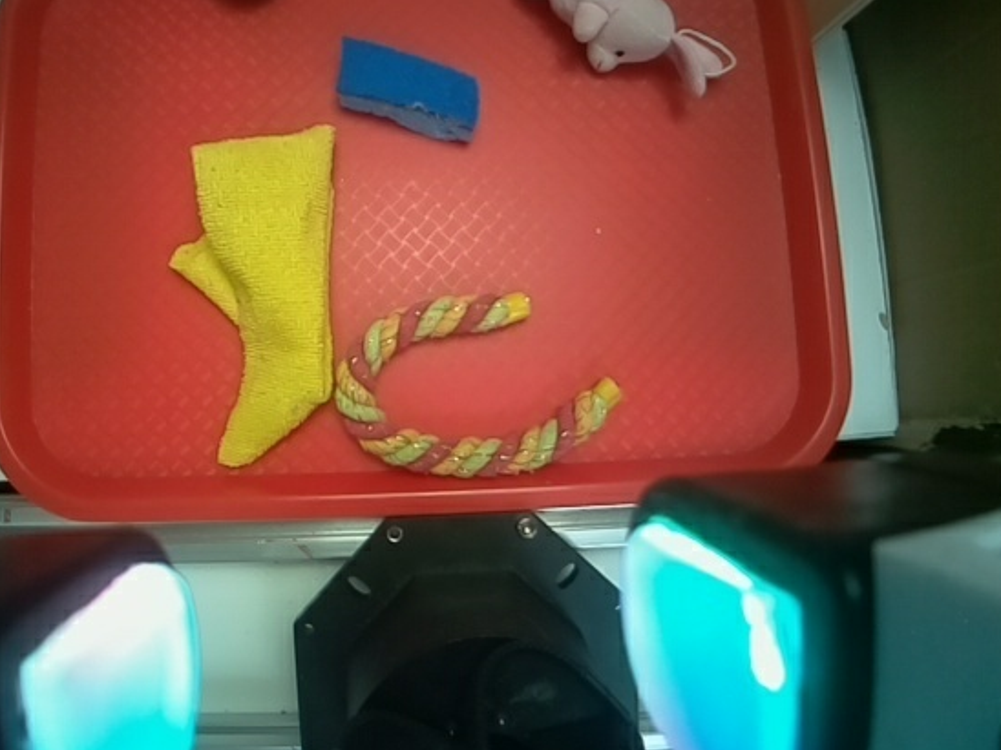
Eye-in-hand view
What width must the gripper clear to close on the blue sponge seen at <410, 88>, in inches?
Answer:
~1.2 inches.
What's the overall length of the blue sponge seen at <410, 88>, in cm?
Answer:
~6.9 centimeters.
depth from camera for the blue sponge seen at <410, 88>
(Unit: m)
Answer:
~0.279 meters.
